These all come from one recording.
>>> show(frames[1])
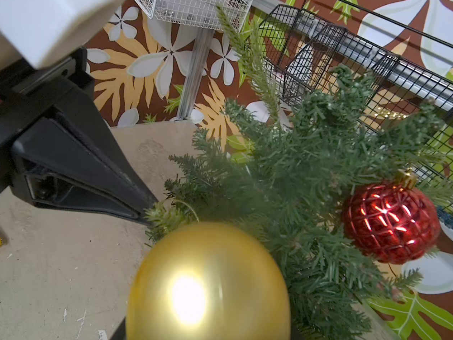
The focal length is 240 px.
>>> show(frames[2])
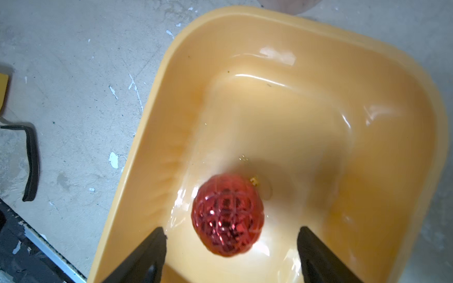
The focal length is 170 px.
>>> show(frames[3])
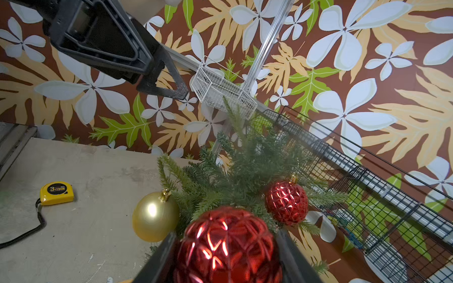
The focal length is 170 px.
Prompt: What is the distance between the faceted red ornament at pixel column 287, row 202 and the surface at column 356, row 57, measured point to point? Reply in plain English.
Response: The direct distance between the faceted red ornament at pixel column 287, row 202 and the surface at column 356, row 57 works out to 0.551m.

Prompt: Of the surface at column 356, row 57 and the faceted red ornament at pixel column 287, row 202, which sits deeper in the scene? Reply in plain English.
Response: Given the surface at column 356, row 57 and the faceted red ornament at pixel column 287, row 202, the farther one from the lens is the surface at column 356, row 57.

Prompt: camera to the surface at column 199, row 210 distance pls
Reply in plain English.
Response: The range from the camera to the surface at column 199, row 210 is 0.196m.

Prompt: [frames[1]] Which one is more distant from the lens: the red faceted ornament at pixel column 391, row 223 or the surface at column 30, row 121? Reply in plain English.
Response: From the camera's viewpoint, the farther of the red faceted ornament at pixel column 391, row 223 and the surface at column 30, row 121 is the red faceted ornament at pixel column 391, row 223.

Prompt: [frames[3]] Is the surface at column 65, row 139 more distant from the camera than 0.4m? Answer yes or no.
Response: yes

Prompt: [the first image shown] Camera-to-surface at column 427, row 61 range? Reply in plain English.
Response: Along the camera's viewing axis, the surface at column 427, row 61 is 0.448m out.

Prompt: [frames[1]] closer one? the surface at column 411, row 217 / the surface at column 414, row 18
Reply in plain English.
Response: The surface at column 411, row 217 and the surface at column 414, row 18 differ in depth, and the closer of them is the surface at column 411, row 217.

